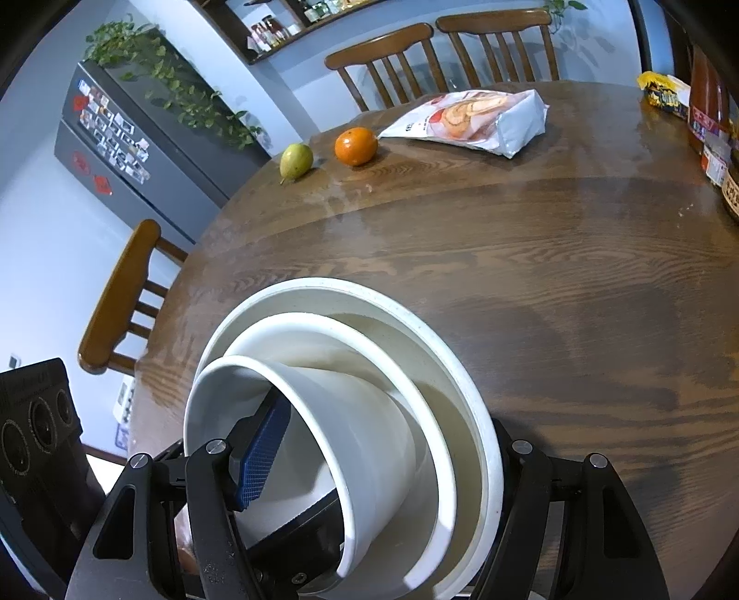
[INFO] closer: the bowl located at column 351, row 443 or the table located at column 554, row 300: the bowl
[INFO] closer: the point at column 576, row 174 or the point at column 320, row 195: the point at column 576, row 174
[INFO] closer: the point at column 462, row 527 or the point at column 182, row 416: the point at column 462, row 527
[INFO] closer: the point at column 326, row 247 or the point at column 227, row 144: the point at column 326, row 247
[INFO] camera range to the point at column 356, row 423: 8cm
